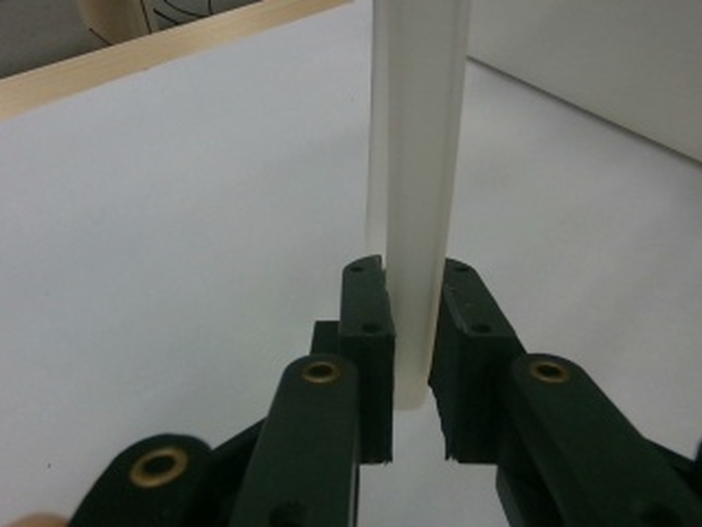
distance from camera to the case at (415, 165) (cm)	7.2
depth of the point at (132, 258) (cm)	21.9
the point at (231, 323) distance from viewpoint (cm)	19.7
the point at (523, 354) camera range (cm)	7.7
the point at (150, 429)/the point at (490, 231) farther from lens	point at (490, 231)
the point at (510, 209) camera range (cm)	25.1
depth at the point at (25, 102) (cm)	33.1
